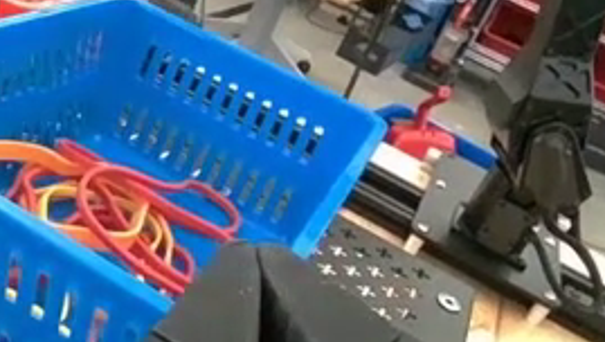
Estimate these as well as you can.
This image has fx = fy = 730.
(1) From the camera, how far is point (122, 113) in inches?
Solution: The camera is 11.0 inches from point (122, 113).
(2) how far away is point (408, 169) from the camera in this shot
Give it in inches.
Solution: Depth: 29.2 inches.
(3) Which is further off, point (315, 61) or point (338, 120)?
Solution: That would be point (315, 61).
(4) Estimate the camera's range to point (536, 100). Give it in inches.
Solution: I'd estimate 22.4 inches.
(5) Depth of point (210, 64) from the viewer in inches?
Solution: That's 10.6 inches.
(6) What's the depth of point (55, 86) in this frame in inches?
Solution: Around 9.5 inches.
